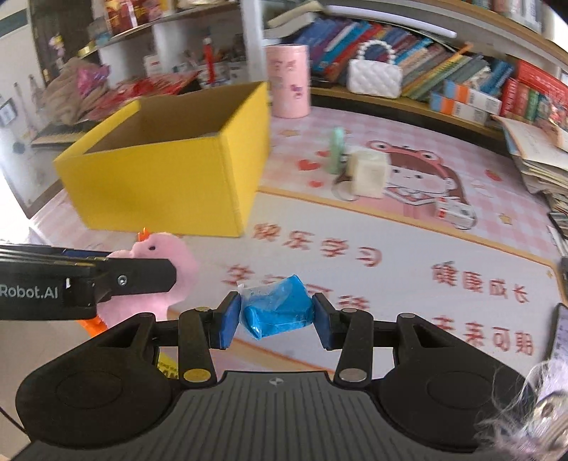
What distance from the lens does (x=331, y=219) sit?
0.972 ft

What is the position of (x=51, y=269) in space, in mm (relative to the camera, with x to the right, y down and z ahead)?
(-75, 11, 65)

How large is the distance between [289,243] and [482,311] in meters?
0.22

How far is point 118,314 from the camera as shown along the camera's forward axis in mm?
128

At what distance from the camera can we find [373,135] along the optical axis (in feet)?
1.50

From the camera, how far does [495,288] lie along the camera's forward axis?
0.21 metres

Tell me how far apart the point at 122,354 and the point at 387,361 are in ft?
0.61

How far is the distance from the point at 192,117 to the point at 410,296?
403mm

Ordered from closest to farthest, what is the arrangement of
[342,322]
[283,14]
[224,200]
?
[342,322] → [224,200] → [283,14]

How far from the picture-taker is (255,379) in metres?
0.06

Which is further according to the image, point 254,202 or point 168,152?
point 254,202

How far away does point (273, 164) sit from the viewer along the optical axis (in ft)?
1.28

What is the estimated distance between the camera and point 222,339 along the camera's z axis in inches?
3.71

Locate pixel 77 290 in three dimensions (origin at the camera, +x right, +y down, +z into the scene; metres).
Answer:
(-0.069, 0.019, 0.073)

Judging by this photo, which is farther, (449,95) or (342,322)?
(449,95)

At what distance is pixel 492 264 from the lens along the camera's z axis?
0.754 ft

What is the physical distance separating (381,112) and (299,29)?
0.31 metres

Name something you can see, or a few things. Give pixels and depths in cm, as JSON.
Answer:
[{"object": "green disc", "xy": [337, 150], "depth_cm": 33.5}, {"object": "chick", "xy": [184, 266], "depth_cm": 15.1}, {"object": "pink cylinder", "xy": [288, 79], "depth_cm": 46.6}, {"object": "cream cube", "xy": [367, 173], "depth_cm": 29.9}, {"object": "blue wrapped packet", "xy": [279, 310], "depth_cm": 12.7}, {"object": "white quilted purse", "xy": [375, 76], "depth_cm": 49.0}]
